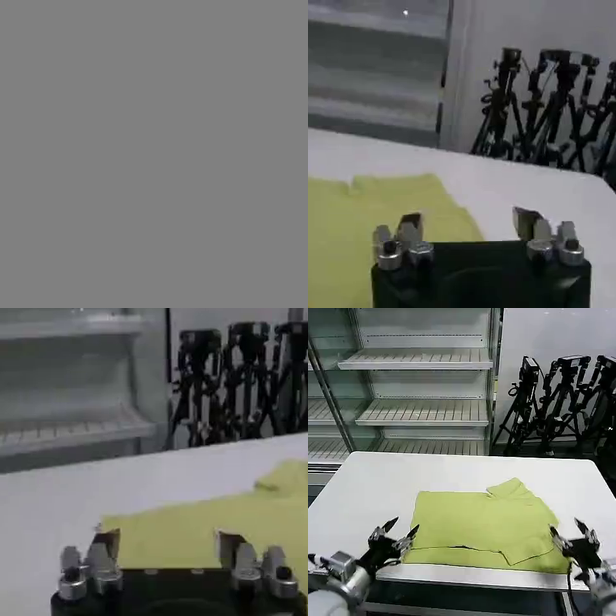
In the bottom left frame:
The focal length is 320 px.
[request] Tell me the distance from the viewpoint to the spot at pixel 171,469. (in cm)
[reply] 63.6 cm.
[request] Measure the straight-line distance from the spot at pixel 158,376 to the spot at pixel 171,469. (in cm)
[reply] 55.6 cm.
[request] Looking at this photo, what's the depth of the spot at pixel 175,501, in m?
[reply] 0.523 m.
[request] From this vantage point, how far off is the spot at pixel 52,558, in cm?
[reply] 40.0 cm.
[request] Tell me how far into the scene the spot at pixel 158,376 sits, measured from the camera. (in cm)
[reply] 109.8 cm.
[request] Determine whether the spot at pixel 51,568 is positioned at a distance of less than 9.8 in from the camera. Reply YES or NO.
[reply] NO.
